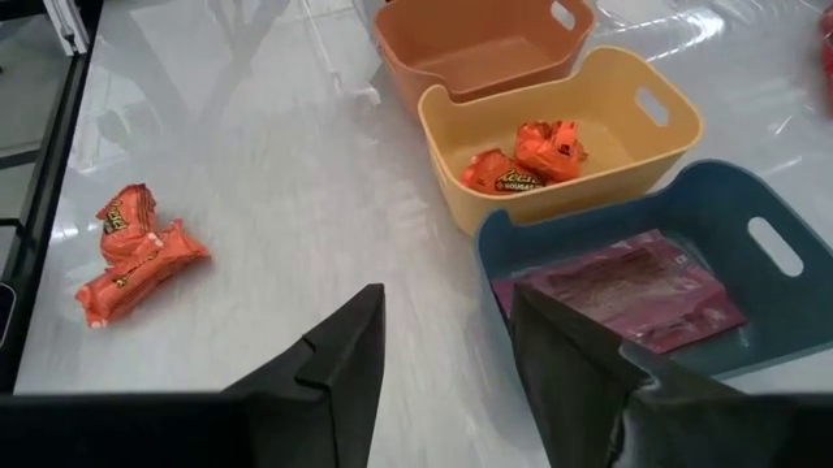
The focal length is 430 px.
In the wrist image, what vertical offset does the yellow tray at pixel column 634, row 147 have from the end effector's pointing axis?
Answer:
Up by 0.4 inches
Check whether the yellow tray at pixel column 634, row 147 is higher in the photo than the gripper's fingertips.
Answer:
Yes
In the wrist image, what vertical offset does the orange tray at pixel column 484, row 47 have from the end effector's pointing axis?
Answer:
Up by 3.1 inches
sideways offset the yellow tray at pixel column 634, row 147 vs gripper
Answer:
Right by 5.5 inches
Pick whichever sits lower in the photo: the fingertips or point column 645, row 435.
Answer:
Point column 645, row 435
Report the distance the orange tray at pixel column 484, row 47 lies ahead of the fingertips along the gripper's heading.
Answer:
Around 12.7 inches
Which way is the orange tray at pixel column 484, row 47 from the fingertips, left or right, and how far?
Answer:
Right by 2.0 inches
